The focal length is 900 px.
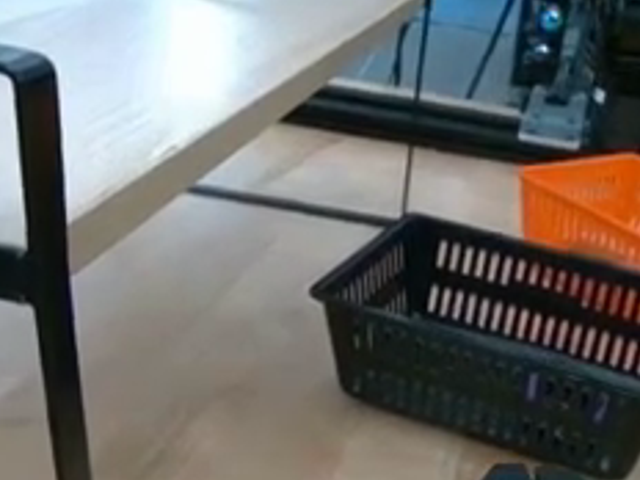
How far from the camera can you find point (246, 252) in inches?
21.25

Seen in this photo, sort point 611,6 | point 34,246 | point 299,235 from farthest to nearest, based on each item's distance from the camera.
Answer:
1. point 611,6
2. point 299,235
3. point 34,246

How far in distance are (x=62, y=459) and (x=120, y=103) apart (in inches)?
4.37

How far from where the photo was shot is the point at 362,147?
736mm

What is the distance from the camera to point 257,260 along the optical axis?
529 millimetres

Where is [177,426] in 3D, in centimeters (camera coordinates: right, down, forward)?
(-5.8, 7.8, 37.6)

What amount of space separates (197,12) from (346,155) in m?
0.328

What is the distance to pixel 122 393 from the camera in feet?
1.304

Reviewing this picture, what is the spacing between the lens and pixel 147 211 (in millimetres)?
219

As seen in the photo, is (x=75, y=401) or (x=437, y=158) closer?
(x=75, y=401)

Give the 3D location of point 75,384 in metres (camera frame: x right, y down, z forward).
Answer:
(-0.049, 0.030, 0.189)

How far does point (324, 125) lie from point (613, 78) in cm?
24.3

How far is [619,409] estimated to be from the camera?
329 mm

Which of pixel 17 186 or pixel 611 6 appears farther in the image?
pixel 611 6

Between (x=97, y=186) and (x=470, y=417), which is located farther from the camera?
(x=470, y=417)

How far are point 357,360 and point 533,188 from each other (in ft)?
0.625

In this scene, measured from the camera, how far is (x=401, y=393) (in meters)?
0.381

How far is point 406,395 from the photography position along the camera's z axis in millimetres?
381

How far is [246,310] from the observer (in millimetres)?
474

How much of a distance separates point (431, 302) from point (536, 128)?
1.124 ft

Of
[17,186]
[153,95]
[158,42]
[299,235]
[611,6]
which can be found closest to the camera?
[17,186]

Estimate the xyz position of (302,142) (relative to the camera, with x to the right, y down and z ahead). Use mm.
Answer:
(-12, -77, 738)

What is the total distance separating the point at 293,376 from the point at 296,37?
0.493 ft
